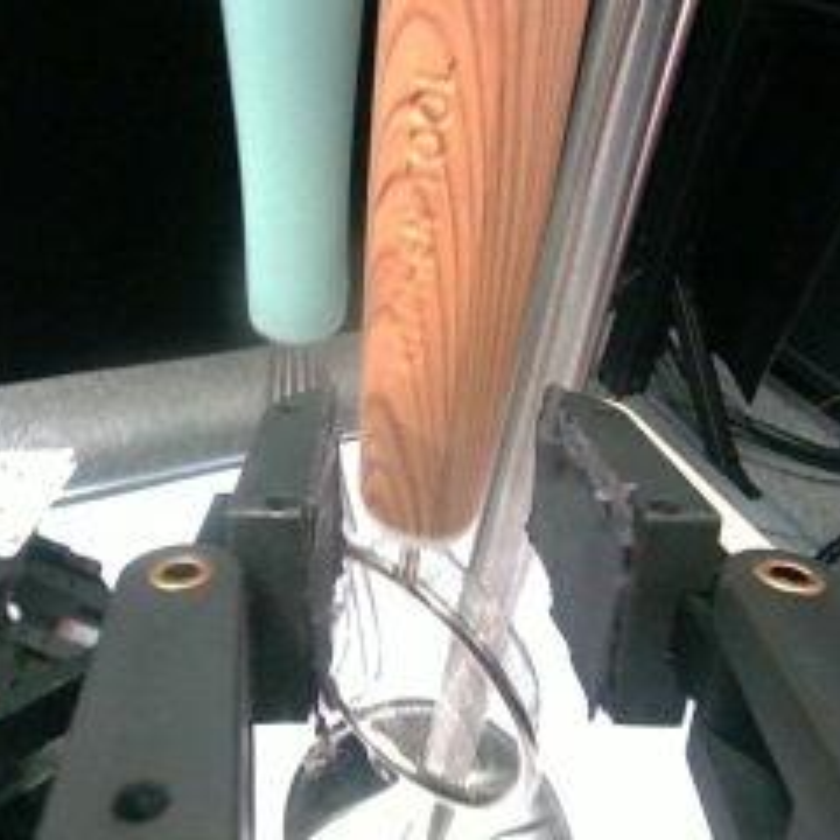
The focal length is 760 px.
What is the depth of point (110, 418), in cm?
134.0
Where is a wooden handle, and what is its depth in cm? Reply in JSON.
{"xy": [481, 57], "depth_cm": 10.9}
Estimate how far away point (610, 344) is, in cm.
156.2
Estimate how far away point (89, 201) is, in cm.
110.7
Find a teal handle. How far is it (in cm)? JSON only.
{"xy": [288, 36], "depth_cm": 12.5}
